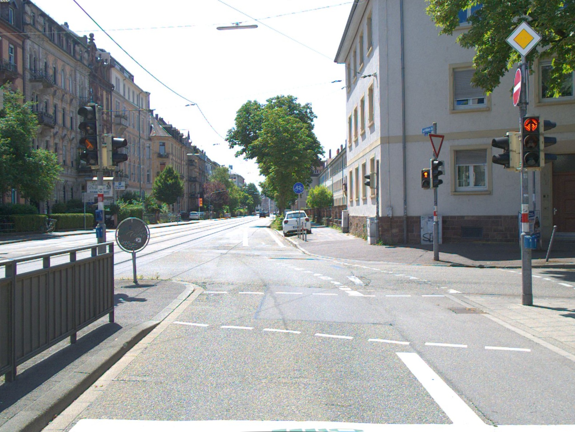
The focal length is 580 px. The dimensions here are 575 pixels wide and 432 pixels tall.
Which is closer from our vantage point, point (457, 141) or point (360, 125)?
point (457, 141)

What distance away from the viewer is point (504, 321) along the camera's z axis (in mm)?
8444

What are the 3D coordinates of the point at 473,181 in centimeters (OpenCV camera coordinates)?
(715, -124, 2230)

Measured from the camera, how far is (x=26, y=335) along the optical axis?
197 inches

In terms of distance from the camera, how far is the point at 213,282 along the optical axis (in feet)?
40.5

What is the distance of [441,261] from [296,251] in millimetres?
7577

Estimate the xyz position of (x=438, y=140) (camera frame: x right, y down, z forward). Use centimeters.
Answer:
(477, -227, 1829)

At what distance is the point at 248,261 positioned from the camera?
17963 millimetres

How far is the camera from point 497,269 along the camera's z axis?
15150mm

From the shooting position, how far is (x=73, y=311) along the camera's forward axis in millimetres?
6126

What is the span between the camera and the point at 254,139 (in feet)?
200

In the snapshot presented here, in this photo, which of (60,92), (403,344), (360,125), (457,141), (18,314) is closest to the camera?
(18,314)

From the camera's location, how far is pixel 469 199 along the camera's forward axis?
874 inches

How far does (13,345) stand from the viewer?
4.78m

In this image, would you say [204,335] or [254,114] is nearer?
[204,335]

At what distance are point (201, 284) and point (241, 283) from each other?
2.68 feet

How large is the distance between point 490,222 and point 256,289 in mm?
13379

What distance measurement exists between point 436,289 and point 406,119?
12270 millimetres

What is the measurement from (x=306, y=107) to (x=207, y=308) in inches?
2177

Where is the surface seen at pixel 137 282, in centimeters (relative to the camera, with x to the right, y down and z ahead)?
(-307, 129, 1193)

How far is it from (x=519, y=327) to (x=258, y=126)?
173 ft

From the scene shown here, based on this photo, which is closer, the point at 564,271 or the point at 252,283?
the point at 252,283

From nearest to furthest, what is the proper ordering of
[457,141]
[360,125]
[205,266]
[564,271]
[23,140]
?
[564,271] < [205,266] < [457,141] < [360,125] < [23,140]
